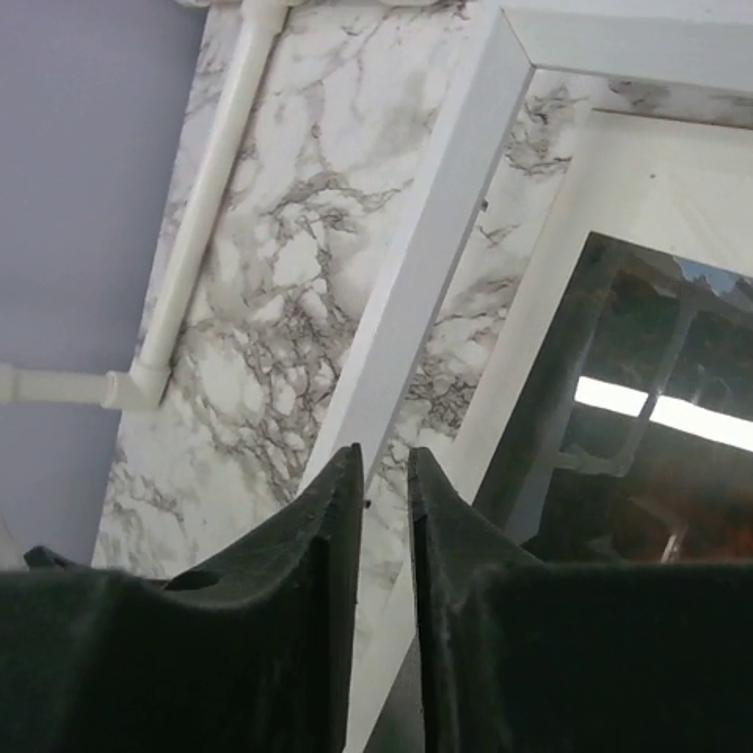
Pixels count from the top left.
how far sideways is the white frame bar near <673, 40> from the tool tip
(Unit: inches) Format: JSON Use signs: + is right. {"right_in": 3.5}
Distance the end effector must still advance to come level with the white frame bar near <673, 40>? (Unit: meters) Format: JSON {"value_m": 0.123}
